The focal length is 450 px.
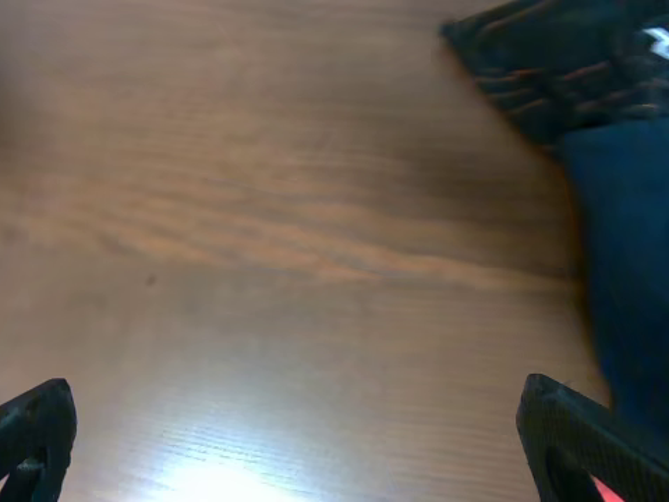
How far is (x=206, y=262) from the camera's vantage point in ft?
1.043

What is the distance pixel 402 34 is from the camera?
34.8cm

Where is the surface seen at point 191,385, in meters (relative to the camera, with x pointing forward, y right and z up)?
(0.302, -0.098, -0.092)

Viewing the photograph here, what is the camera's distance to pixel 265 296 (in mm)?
312

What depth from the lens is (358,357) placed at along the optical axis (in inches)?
11.95

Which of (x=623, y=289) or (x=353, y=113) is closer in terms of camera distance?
(x=623, y=289)

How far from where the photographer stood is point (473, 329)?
0.306 m

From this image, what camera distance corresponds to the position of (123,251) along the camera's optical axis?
321 mm

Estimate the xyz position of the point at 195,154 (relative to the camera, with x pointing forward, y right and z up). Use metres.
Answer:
(0.334, -0.105, 0.073)

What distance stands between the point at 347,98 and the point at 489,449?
0.846 feet

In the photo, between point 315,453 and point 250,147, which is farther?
point 250,147

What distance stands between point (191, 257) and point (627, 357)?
28.6 cm

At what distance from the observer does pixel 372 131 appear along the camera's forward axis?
334 millimetres

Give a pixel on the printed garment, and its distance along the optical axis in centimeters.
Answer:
(576, 63), 33.0 centimeters

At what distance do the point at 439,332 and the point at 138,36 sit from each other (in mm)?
327

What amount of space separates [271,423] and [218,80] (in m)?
0.257

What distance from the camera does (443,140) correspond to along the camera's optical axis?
0.331m
